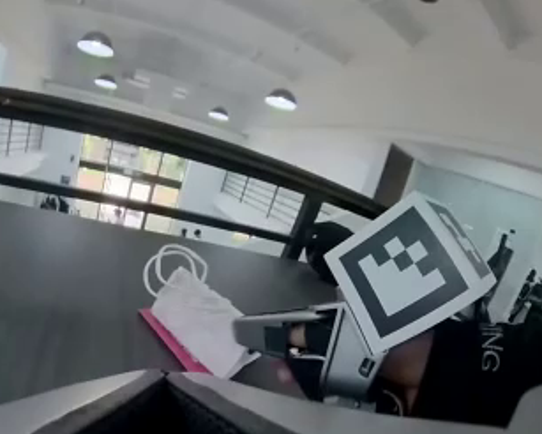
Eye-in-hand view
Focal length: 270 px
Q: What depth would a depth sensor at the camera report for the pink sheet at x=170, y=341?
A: 0.262 m
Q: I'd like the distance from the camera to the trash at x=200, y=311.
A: 0.270 m
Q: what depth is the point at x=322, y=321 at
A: 0.188 m
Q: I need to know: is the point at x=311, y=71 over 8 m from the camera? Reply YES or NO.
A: NO
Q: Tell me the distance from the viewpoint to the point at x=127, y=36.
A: 4.735 m
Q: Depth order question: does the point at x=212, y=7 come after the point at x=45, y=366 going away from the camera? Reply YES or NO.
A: YES
